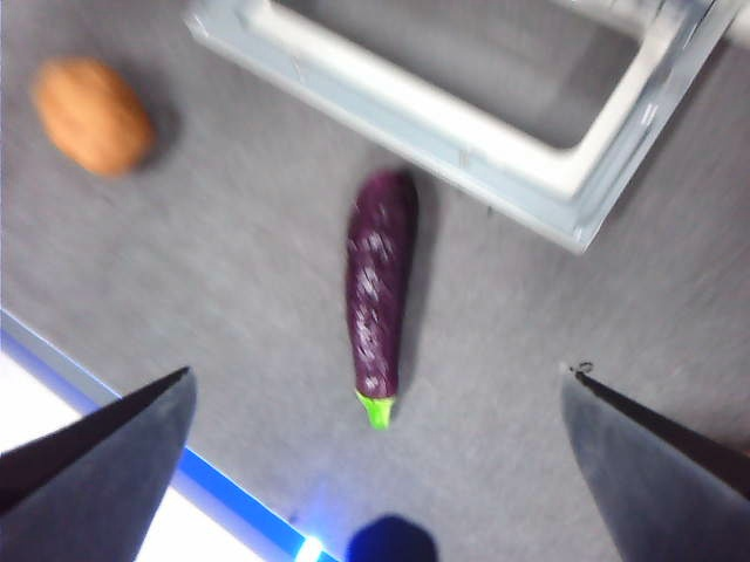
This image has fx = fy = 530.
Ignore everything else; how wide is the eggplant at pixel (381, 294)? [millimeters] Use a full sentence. The width of the eggplant at pixel (381, 294) is 37 millimeters.
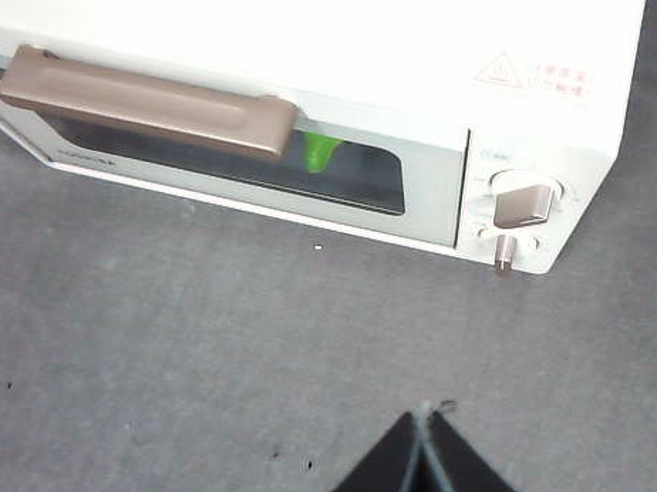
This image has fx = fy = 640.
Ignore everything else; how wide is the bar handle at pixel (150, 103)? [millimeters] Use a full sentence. The width of the bar handle at pixel (150, 103) is 26 millimeters.
